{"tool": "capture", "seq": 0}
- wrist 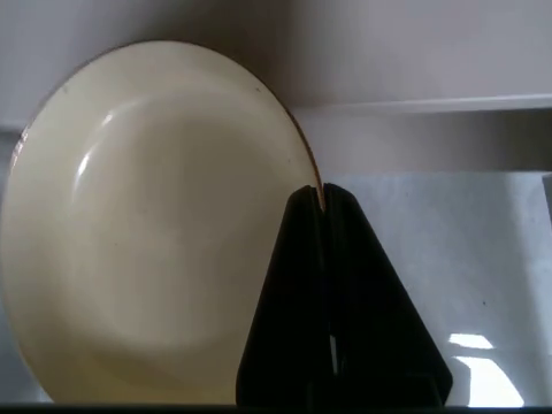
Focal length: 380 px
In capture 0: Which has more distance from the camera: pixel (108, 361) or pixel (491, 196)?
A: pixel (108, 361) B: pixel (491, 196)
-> B
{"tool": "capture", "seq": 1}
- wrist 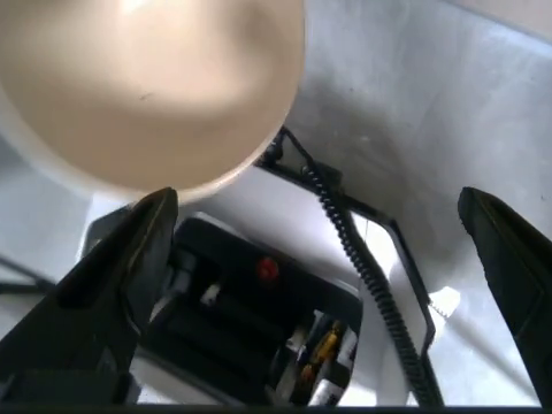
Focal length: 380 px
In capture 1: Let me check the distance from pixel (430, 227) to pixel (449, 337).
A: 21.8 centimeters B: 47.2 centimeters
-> A
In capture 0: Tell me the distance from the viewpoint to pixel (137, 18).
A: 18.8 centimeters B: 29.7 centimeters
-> A
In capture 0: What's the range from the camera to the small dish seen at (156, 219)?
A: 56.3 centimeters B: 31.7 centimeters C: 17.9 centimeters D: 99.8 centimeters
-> C
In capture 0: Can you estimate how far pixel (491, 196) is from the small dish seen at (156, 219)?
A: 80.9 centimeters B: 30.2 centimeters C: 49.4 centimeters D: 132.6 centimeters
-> C
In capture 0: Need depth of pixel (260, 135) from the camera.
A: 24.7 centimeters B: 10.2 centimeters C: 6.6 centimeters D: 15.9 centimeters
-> D
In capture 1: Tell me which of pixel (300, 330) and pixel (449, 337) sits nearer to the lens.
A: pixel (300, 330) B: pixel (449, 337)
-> A
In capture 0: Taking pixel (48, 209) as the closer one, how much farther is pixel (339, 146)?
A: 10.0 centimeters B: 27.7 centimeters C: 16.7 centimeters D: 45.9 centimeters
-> B
